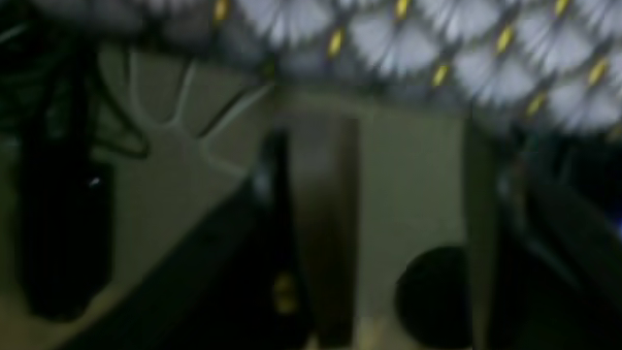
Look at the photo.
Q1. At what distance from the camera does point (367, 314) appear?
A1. 106.6 centimeters.

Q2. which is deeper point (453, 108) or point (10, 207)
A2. Point (10, 207).

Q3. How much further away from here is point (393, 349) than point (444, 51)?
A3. 89.0 centimeters.

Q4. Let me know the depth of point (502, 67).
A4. 19.7 centimeters.

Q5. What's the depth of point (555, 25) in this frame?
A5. 19.4 centimeters.

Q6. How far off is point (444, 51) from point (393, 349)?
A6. 97.7 centimeters.

